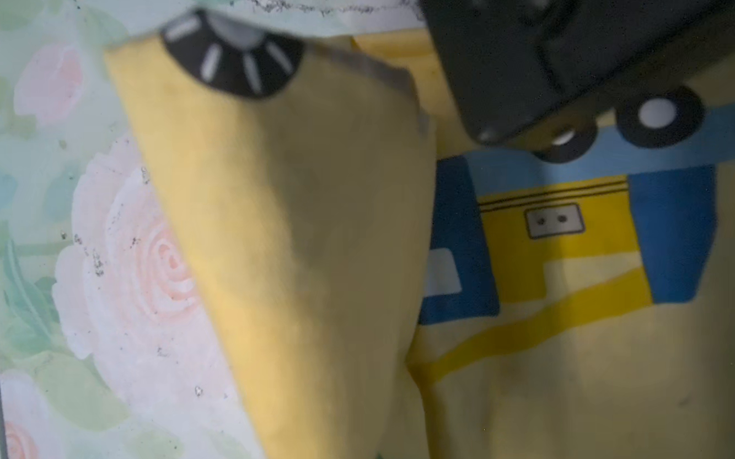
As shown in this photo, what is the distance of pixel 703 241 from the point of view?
0.121 metres

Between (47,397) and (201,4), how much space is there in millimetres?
188

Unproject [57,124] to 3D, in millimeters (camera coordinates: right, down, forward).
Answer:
(-146, -46, 156)

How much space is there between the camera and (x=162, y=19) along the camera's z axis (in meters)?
0.147

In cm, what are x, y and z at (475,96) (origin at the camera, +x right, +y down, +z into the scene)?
(1.7, -2.0, 6.2)

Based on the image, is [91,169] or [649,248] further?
[91,169]

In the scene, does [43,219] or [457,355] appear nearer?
[457,355]

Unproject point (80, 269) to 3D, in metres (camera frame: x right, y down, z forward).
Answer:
(-0.135, 0.018, 0.158)

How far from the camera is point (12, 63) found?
158 millimetres

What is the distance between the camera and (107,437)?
0.160 metres

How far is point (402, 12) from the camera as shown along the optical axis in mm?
134

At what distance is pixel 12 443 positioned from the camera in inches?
6.65

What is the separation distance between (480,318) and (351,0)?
0.115 metres

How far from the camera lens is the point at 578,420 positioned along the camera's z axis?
0.425ft

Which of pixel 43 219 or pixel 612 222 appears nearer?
pixel 612 222

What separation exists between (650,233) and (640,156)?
0.85 inches

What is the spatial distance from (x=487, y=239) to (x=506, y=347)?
3.5cm

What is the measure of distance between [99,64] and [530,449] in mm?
222

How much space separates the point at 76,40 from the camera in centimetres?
15.3

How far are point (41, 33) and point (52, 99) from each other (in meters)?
0.030

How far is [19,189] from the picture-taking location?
16.1 cm
